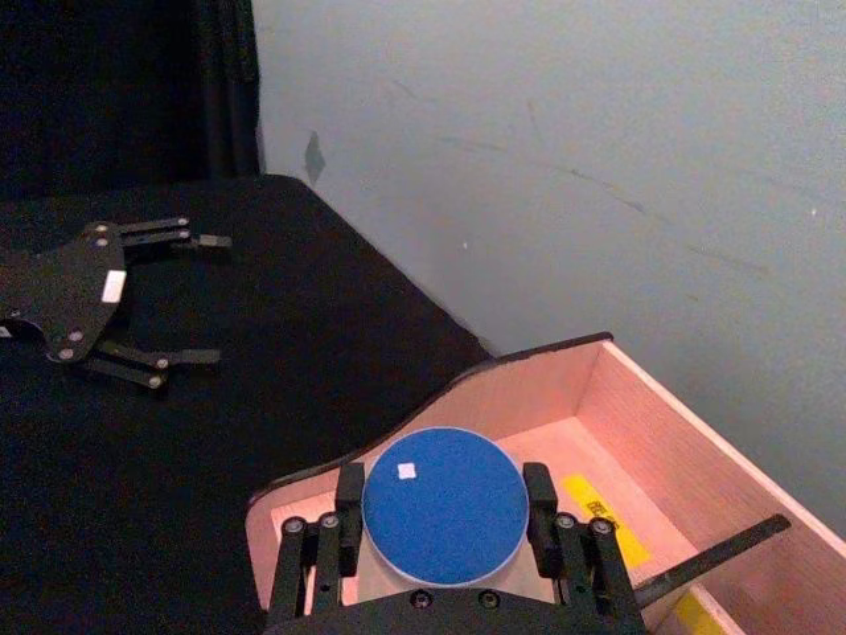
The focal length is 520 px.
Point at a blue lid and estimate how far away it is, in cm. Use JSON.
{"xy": [444, 503], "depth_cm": 14.5}
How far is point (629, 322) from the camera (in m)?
0.34
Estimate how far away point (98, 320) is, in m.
0.26
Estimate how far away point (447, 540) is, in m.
0.14
